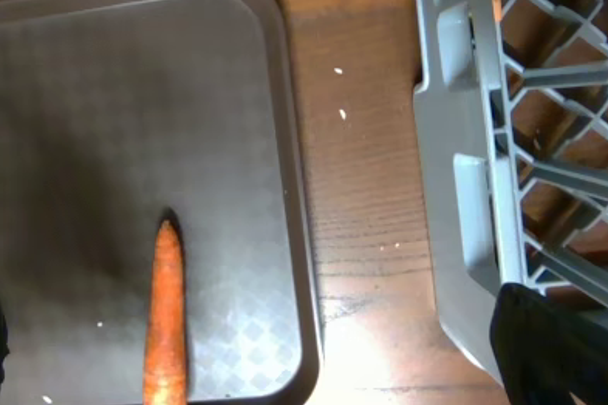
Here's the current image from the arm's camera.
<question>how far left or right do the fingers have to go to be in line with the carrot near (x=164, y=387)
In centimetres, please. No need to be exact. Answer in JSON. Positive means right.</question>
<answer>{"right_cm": -5}</answer>
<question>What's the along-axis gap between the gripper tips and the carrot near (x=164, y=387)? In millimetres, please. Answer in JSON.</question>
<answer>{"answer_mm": 150}</answer>
